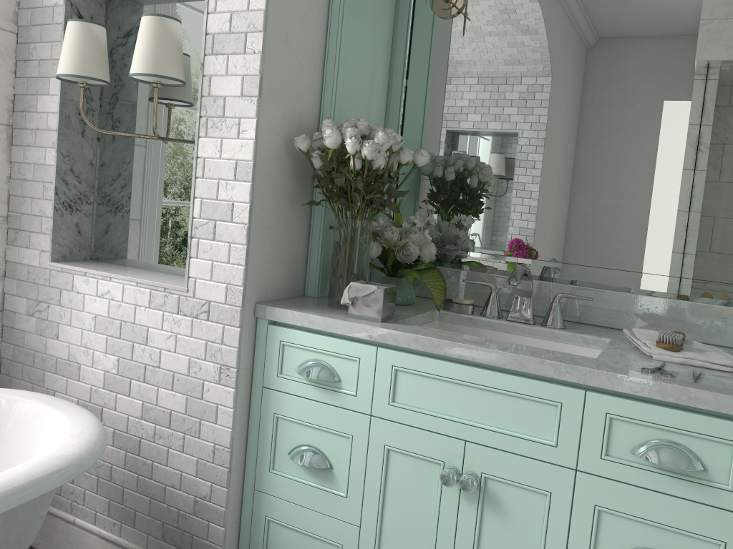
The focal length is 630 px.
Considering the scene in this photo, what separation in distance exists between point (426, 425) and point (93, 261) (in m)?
1.56

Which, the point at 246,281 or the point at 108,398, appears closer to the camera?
the point at 246,281

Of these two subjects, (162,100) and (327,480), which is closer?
(327,480)

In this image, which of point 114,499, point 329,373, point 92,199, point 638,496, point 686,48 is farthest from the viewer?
point 92,199

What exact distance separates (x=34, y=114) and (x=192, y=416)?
135 cm

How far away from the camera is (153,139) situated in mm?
2401

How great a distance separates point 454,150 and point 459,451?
3.99 ft

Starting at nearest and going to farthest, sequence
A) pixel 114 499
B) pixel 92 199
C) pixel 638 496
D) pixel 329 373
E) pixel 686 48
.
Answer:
pixel 638 496 → pixel 329 373 → pixel 686 48 → pixel 114 499 → pixel 92 199

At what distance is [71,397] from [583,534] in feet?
6.10

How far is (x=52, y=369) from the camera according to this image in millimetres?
2460

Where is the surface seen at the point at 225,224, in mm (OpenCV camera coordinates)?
(-455, -75, 2053)

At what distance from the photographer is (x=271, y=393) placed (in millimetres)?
2077

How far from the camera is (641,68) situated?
2.21 meters

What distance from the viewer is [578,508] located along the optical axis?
164cm

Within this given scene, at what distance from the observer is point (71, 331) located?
2.40 meters

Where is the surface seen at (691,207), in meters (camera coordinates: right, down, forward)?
(1.10, -0.14, 2.14)

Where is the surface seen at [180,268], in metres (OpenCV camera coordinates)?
(-0.70, 0.08, 2.39)

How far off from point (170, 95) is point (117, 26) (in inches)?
15.9

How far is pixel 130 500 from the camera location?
7.48 ft

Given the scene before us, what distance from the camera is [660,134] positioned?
2184 mm

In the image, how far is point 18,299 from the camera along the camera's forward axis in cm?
255

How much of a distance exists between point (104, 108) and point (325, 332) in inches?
53.1

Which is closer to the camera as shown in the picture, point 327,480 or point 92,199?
point 327,480
